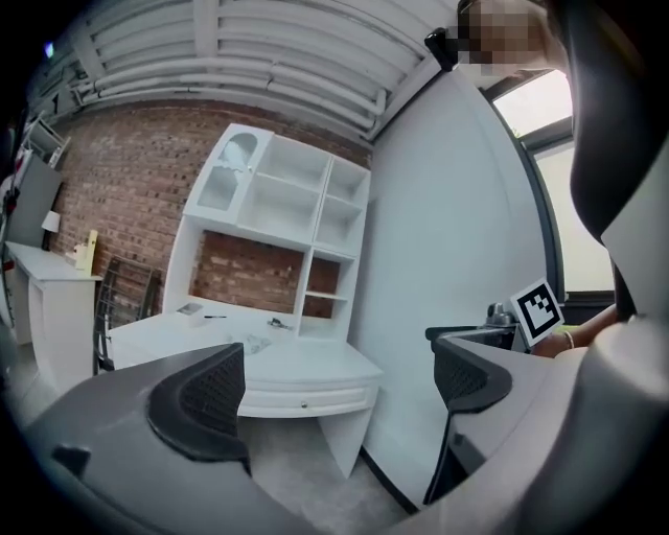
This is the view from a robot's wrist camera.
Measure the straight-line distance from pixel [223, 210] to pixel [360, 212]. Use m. Straight line: 0.809 m.
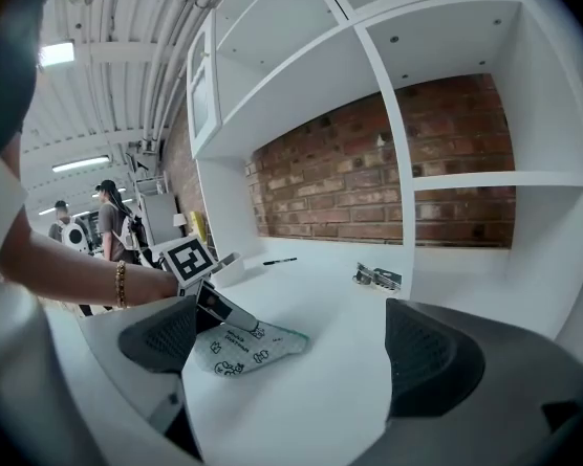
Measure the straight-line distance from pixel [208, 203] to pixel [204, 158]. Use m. Straight line: 0.207 m.
